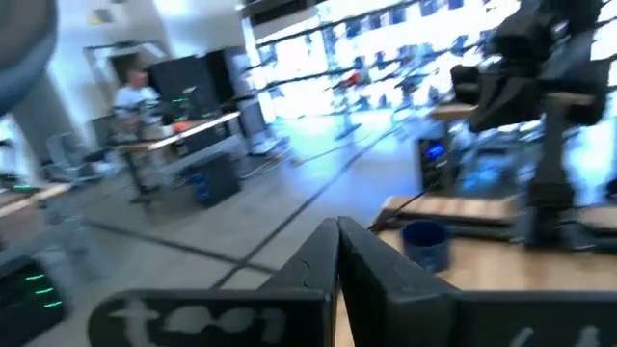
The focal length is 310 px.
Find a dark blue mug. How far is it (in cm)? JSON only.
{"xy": [425, 235], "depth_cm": 67.6}
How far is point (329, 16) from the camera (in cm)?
496.6
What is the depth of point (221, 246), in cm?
281.2
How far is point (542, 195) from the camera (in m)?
0.599
